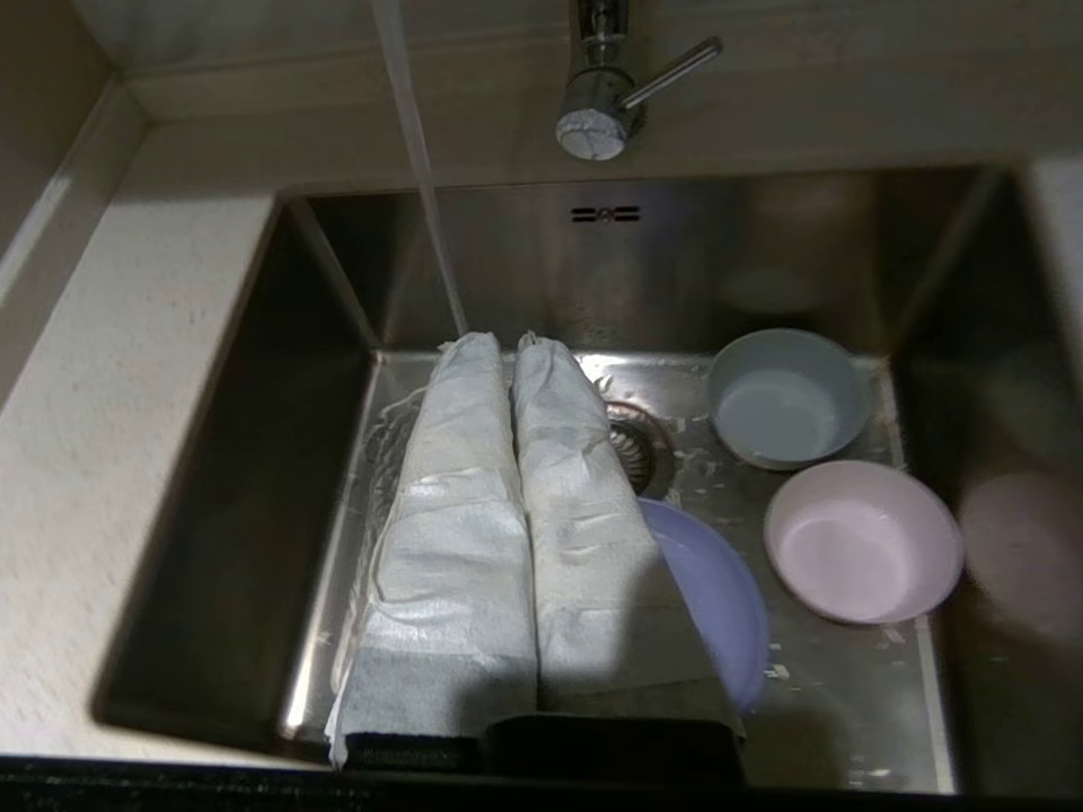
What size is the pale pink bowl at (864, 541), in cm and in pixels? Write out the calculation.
True span: about 11.5 cm
Opposite edges: (864, 462), (864, 623)
Apparent span = 623 - 462 = 161 px
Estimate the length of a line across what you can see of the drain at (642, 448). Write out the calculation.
True span: about 8.0 cm
Opposite edges: (622, 402), (658, 482)
Apparent span = sqrt((658 - 622)^2 + (482 - 402)^2) = 88 px
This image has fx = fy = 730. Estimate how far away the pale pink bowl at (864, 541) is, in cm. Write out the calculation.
Depth = focal length * true span / apparent span = 730 * 11.5 / 161 = 52.1 cm
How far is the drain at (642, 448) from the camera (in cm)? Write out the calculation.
Depth = focal length * true span / apparent span = 730 * 8.0 / 88 = 66.4 cm
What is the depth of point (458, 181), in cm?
53.7
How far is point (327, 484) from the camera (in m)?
0.645
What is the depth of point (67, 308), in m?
0.552
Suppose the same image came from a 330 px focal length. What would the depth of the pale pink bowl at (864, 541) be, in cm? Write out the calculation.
Depth = focal length * true span / apparent span = 330 * 11.5 / 161 = 23.6 cm
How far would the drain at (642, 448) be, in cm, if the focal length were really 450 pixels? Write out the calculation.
Depth = focal length * true span / apparent span = 450 * 8.0 / 88 = 40.9 cm
